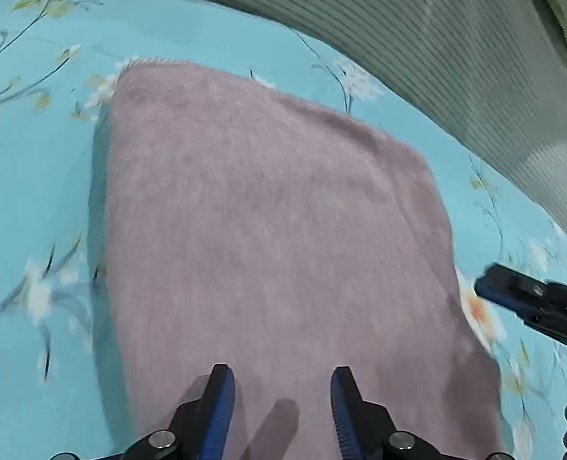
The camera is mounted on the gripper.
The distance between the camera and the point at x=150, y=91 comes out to 18.2 centimetres.
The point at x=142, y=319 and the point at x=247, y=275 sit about 5.3 centimetres from each other.
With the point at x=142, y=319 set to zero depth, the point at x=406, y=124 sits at 26.8 centimetres.
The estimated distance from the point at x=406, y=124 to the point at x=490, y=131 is 19.1 centimetres.
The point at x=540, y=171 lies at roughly 52.6 centimetres from the camera.
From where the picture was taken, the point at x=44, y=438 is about 10.8 centimetres away.
